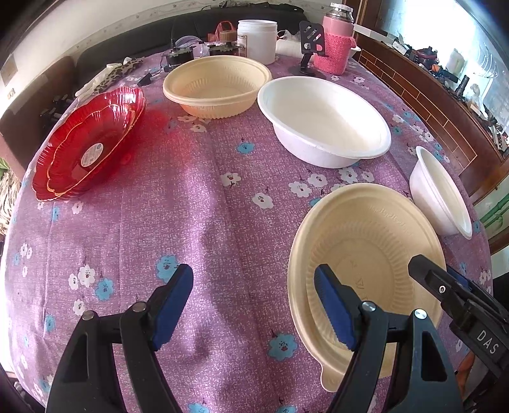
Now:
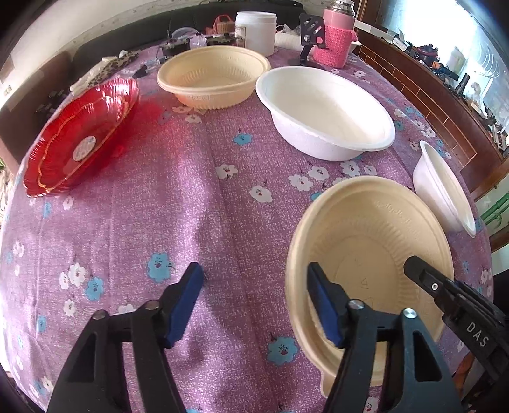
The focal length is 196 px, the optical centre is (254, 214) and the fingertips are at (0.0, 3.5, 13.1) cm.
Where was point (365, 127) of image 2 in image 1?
[363, 134]
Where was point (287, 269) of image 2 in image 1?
[287, 270]
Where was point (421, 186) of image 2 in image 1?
[417, 190]
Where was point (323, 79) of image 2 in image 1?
[322, 88]
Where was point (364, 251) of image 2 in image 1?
[360, 253]
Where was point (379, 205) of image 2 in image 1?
[374, 210]
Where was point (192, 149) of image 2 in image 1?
[198, 158]
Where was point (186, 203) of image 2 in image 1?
[193, 209]
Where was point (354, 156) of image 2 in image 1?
[352, 163]
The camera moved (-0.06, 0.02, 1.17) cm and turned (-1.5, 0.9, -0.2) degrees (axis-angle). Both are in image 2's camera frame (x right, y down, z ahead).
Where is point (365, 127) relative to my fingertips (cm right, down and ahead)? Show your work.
Match in image 1: (363, 134)
Lens distortion: too large to triangulate
Depth by eye ≈ 18.9 cm
Right of the camera ≈ 13.3 cm
Down from the camera ≈ -10.3 cm
Offset = (right, down, depth) − fingertips = (13.3, -10.3, 18.9) − (0.0, 3.5, 13.1) = (13.3, -13.8, 5.8) cm
Would closing now pinch that exact spot? no
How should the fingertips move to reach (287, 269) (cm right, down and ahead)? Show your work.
Match in image 1: (287, 270)
Lens distortion: small
With the camera's turn undone = (287, 270) rotated by (1.5, -0.9, 0.2) degrees = (283, 264)
Parallax in y = 264 − 269 = -5 px, too small to triangulate
Depth by eye ≈ 9.8 cm
Right of the camera = (x − centre x) × depth / focal length = (287 − 254) × 9.8 / 196 = 1.7 cm
Down from the camera = (y − centre y) × depth / focal length = (269 − 214) × 9.8 / 196 = 2.8 cm
Offset = (right, down, depth) − fingertips = (1.7, 2.8, 9.8) − (0.0, 3.5, 13.1) = (1.7, -0.7, -3.3) cm
Would closing now pinch that exact spot? maybe
